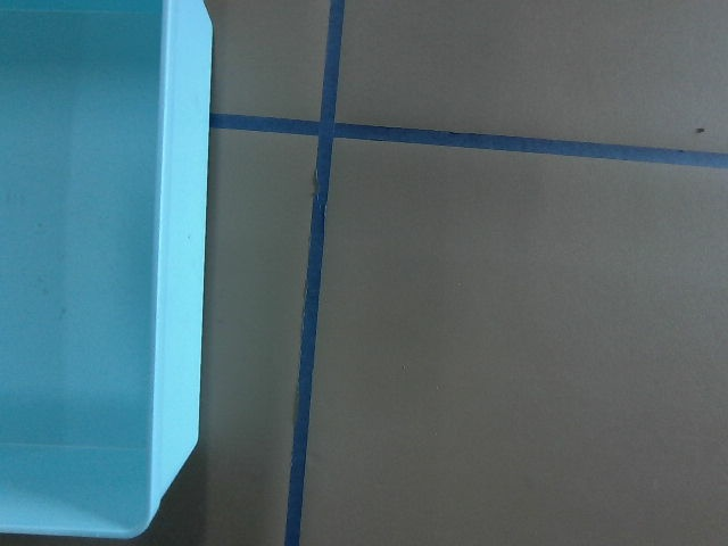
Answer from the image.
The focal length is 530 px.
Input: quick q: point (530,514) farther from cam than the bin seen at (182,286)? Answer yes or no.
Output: yes
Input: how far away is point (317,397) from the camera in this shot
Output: 36.9 cm
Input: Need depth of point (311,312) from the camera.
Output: 36.9 cm
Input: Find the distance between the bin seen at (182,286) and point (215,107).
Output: 13.6 cm
